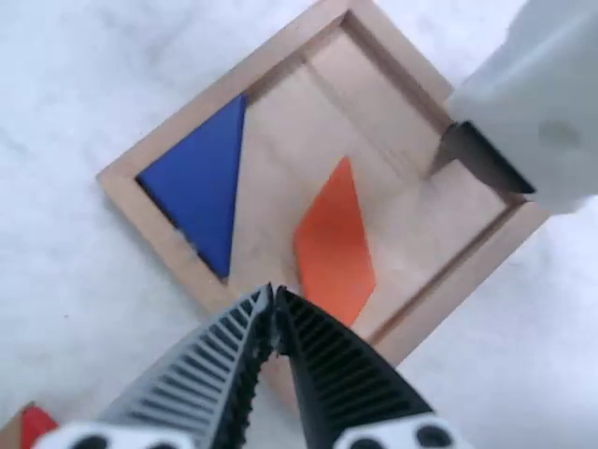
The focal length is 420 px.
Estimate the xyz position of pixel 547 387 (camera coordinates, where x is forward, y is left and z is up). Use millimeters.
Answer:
(149, -88, -57)

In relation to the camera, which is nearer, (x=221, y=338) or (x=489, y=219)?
(x=221, y=338)

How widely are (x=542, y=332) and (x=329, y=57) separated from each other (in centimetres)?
13.0

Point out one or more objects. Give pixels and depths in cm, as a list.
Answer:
- big blue triangle [201, 182]: 15.6 cm
- orange parallelogram [335, 247]: 15.6 cm

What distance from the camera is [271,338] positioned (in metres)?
0.118

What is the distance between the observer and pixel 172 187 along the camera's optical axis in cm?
15.6

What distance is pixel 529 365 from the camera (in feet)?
0.493

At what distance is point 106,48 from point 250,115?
0.211 feet

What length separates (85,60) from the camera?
168 mm

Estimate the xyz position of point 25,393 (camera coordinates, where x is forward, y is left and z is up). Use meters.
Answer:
(0.148, 0.096, -0.059)

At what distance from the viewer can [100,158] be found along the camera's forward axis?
0.530 feet

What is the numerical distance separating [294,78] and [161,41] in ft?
0.181

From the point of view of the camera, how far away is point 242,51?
16.8 cm

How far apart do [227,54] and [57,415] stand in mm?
146

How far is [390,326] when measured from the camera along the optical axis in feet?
0.499

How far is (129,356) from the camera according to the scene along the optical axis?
0.492ft
